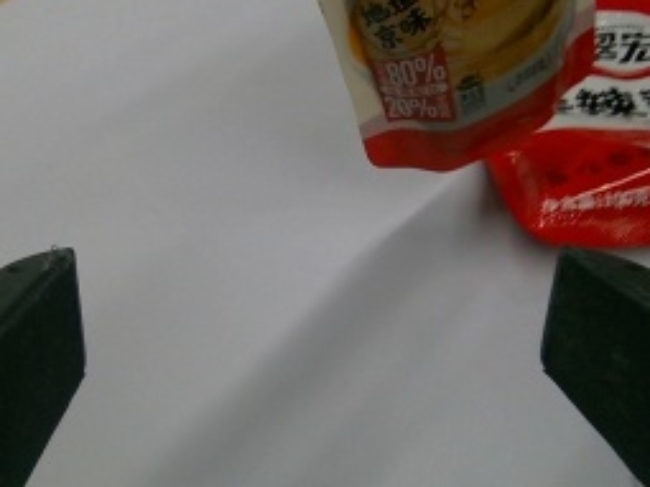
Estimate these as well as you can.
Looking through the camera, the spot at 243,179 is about 25.5 cm away.
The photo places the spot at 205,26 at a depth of 34.0 cm.
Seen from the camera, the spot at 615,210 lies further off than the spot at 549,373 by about 11.5 cm.
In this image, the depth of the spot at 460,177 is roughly 25.4 cm.
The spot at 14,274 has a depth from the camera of 7.8 cm.
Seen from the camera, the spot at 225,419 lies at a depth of 18.5 cm.
